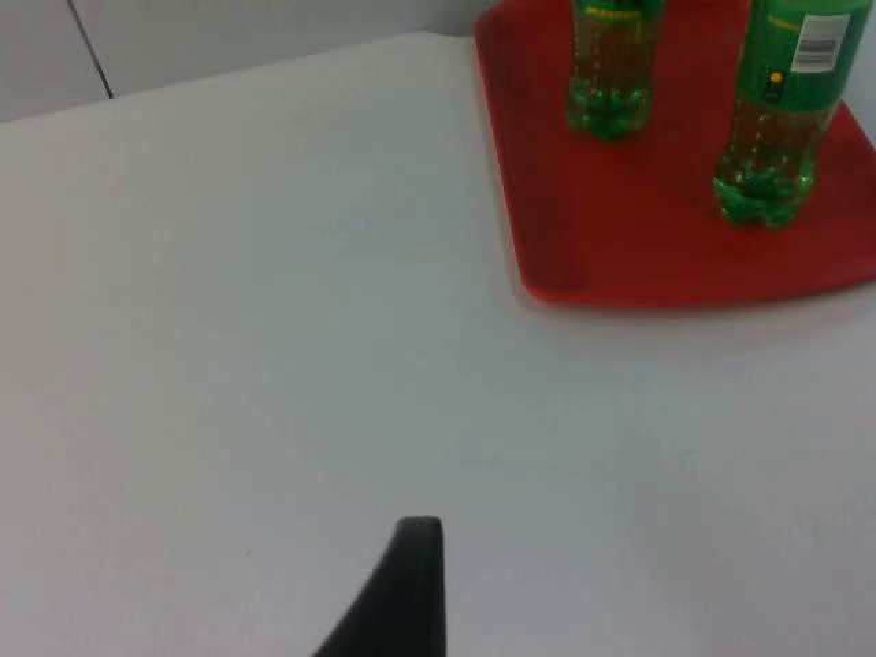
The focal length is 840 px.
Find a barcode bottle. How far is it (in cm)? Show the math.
Location: (779, 123)
Endpoints: (734, 94), (831, 118)
Span in the image = sqrt((831 - 734)^2 + (118 - 94)^2) = 100 px
Physical span ≈ 5.7 cm
Depth = focal length * physical span / span in the image = 840 * 5.7 / 100 = 47.9 cm
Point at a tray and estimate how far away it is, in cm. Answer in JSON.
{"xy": [657, 262], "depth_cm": 54.1}
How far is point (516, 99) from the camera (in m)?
0.666
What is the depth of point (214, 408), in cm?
49.4
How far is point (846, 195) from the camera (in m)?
0.569
